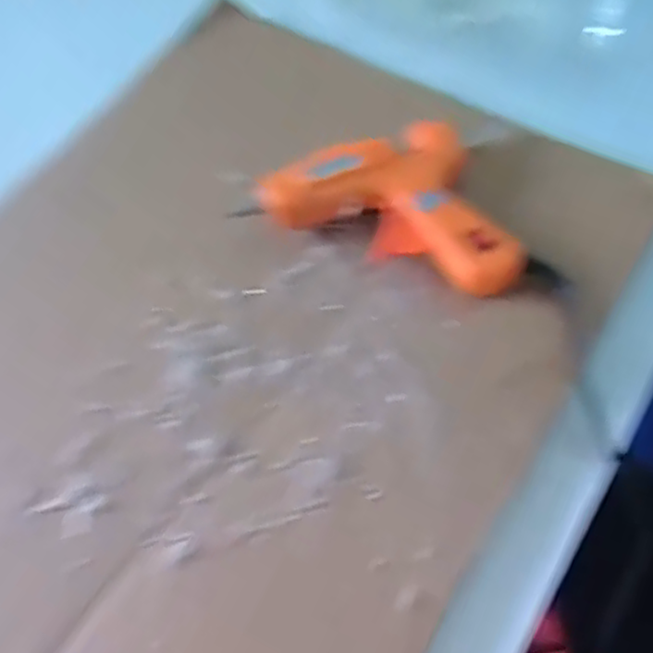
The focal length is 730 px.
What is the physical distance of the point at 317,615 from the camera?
31.6 centimetres

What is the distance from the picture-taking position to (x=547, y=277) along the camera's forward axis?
1.227 feet

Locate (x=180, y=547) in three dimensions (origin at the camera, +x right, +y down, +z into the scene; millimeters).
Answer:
(-64, 97, 337)

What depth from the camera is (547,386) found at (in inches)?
13.95

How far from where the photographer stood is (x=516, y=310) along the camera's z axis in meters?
0.370

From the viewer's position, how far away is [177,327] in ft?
1.298

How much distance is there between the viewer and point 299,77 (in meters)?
0.502

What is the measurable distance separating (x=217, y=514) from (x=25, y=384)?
0.435 ft

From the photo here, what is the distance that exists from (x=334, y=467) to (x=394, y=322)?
8.1cm

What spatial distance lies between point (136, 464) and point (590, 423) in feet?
0.711

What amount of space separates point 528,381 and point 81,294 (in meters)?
0.248

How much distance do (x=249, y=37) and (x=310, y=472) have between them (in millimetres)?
318

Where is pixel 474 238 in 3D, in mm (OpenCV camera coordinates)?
(77, -46, 374)

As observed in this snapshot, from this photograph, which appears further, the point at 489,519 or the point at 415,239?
the point at 415,239

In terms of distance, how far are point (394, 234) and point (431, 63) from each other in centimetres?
23.4

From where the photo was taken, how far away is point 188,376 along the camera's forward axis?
14.95 inches

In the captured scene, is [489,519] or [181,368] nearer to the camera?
[489,519]

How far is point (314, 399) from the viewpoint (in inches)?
14.34

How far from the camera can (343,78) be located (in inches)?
19.10

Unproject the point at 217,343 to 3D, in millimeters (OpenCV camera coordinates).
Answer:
(-55, 8, 386)

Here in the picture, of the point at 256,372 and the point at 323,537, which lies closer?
the point at 323,537
